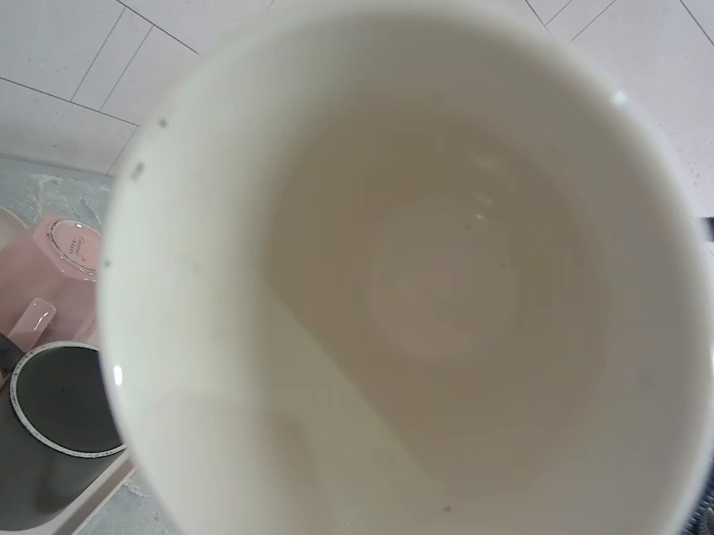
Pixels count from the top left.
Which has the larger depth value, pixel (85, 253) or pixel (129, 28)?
Probably pixel (129, 28).

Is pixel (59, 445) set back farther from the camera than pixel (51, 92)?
No

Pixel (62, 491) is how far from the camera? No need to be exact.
About 24 cm from the camera.

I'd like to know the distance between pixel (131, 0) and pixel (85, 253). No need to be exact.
Estimated: 29 cm.

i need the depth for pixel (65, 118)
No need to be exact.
Its depth is about 50 cm.

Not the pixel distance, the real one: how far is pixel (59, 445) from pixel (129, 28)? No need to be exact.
Straight line: 43 cm.

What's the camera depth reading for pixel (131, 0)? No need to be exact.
I'd estimate 46 cm.

